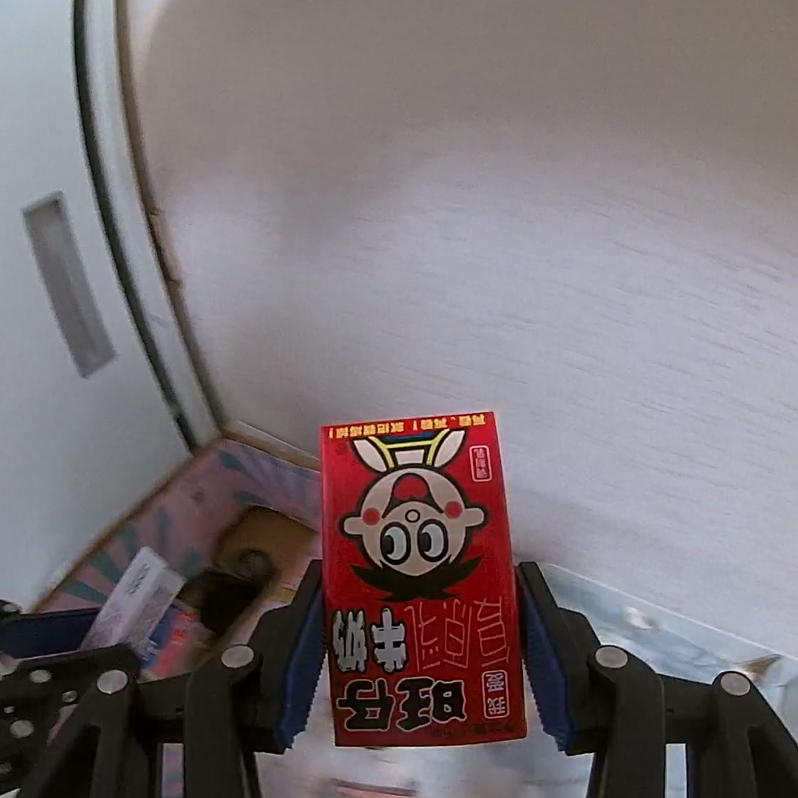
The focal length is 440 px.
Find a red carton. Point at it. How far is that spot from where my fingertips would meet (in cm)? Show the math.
Where the fingertips would meet: pixel (427, 577), depth ≈ 12.9 cm
Red carton: pixel (422, 626), depth ≈ 9.3 cm
Ahead = object depth − fingertip depth = 9.3 − 12.9 = -3.6 cm
Right of the fingertips ≈ -0.1 cm
Down from the fingertips ≈ 0.2 cm
Straight-line distance = √(ahead² + right² + down²) = √((-3.6)² + (-0.1)² + 0.2²) = 3.6 cm
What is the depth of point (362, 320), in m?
0.300
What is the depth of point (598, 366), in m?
0.222
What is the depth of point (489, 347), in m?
0.255
